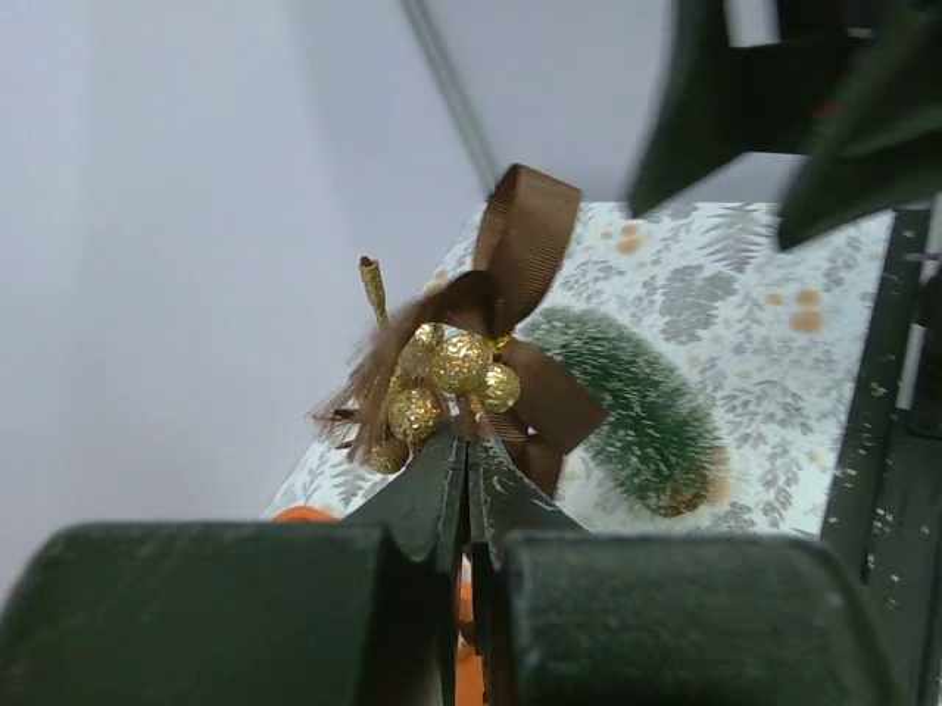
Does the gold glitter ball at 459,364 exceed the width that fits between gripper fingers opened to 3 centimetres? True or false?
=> False.
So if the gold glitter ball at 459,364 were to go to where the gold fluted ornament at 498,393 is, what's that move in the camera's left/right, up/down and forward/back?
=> 0.9 centimetres to the right, 0.7 centimetres down, 0.8 centimetres forward.
